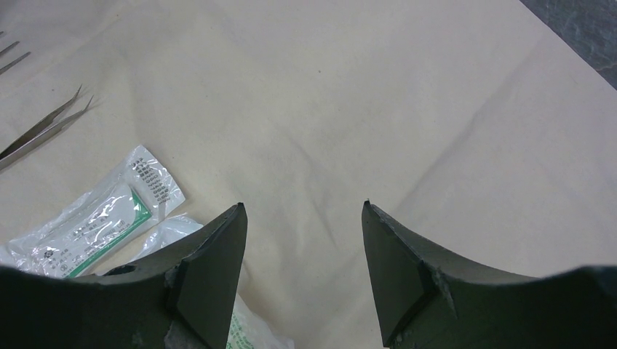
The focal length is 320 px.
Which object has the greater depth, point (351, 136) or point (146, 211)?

Point (351, 136)

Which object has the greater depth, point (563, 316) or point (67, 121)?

Point (67, 121)

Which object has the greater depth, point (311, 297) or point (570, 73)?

Point (570, 73)

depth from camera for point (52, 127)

24.9 cm

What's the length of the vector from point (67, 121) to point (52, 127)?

1.2 cm

